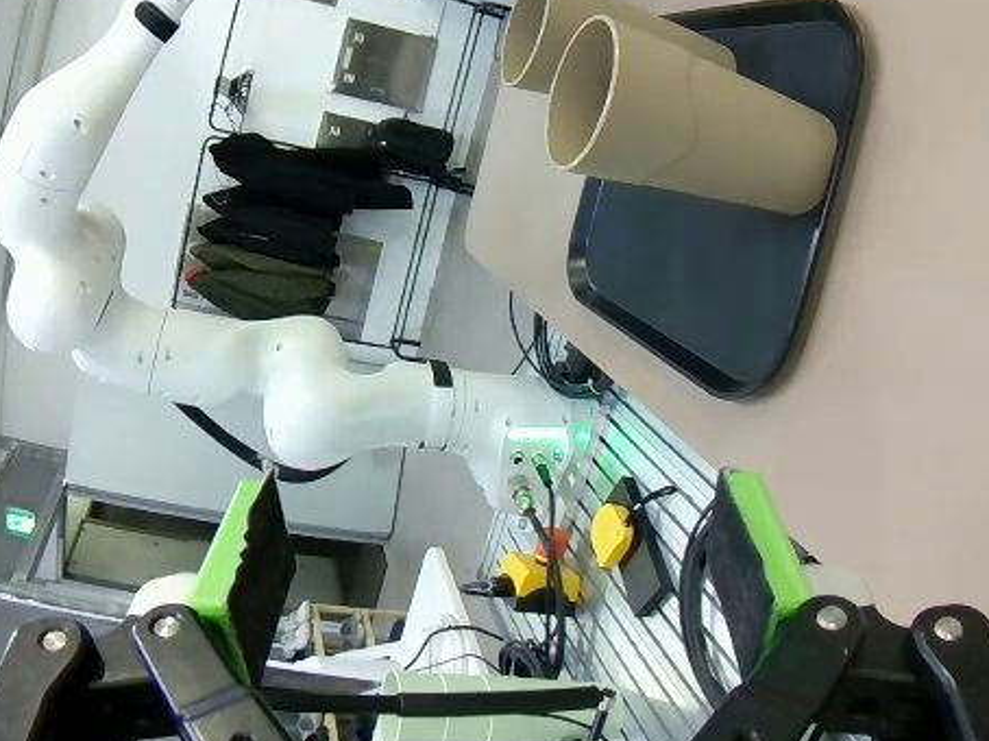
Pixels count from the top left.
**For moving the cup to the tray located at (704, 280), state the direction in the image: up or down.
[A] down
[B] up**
[A]

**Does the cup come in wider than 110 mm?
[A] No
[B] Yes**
[A]

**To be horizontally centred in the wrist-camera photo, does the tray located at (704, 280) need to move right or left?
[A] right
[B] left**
[B]

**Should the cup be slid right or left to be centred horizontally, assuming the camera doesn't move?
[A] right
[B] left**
[B]

